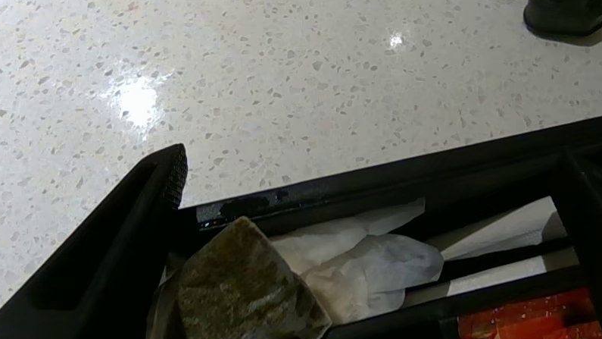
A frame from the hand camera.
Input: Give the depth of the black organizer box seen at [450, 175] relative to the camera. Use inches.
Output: 4.9
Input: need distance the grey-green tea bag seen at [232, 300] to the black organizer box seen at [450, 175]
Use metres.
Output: 0.064
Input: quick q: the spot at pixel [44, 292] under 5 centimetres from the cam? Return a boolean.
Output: False
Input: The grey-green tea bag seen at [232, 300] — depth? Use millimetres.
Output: 103
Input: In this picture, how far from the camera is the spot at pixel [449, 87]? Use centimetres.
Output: 23.9
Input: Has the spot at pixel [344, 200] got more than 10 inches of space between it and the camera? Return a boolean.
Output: False
